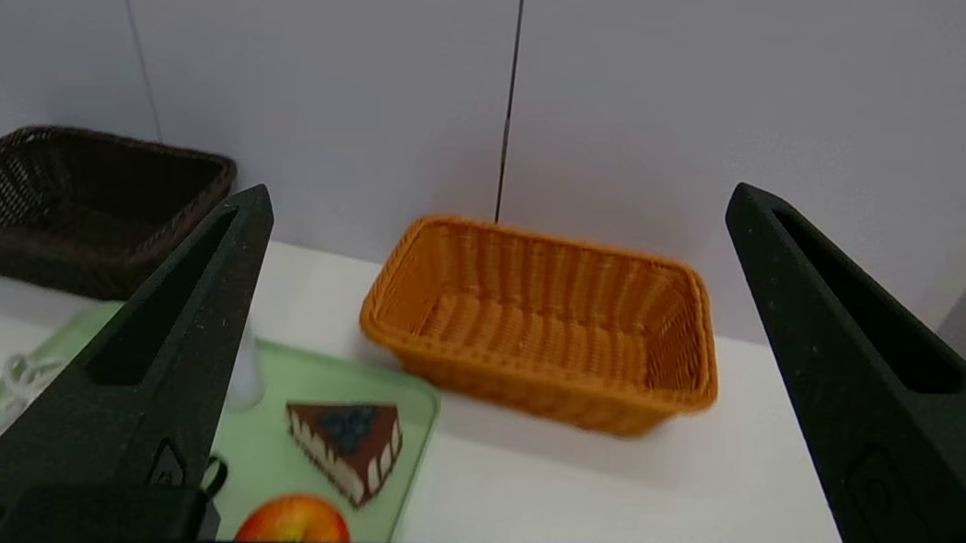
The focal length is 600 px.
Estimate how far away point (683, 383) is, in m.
0.485
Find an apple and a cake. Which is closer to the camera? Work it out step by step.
Apple: pixel (296, 518), depth: about 37.1 cm
Cake: pixel (349, 435), depth: about 44.6 cm
Depths: 37.1 < 44.6
Closer: apple
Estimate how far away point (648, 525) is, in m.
0.452
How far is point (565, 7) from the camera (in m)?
0.495
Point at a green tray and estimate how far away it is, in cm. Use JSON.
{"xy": [316, 378], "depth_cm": 54.5}
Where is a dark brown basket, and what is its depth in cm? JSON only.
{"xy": [70, 203], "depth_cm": 74.6}
